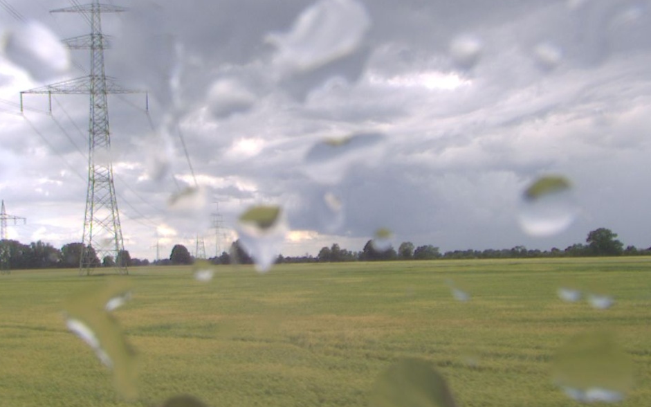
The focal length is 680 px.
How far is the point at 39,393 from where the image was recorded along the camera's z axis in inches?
452

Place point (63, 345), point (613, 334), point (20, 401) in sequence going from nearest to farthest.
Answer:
point (20, 401)
point (63, 345)
point (613, 334)

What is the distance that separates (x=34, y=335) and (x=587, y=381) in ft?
65.5

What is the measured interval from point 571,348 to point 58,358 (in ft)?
44.8

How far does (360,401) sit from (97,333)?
654 inches

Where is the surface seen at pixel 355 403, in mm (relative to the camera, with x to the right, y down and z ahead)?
(527, 3289, 11410)

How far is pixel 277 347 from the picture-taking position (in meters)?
19.2

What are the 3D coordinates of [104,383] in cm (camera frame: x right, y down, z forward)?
(-450, 350, 1323)

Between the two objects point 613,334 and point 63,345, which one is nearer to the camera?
point 63,345

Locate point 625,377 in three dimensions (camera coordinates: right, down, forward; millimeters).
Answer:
(6278, 3529, 14462)

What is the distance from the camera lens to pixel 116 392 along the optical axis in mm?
12092

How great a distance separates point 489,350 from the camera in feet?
58.9

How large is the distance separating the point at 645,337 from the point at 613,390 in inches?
390

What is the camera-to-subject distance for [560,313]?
101 feet

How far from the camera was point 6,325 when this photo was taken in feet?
95.3

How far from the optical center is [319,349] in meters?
19.2

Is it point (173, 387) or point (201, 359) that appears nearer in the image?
point (173, 387)

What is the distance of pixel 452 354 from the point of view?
17.6m

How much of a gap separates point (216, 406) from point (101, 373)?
4.73m

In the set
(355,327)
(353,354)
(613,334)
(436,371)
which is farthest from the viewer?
(355,327)

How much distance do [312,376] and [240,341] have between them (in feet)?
24.0

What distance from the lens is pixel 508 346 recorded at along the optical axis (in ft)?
62.9

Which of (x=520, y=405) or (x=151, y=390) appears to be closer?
(x=520, y=405)
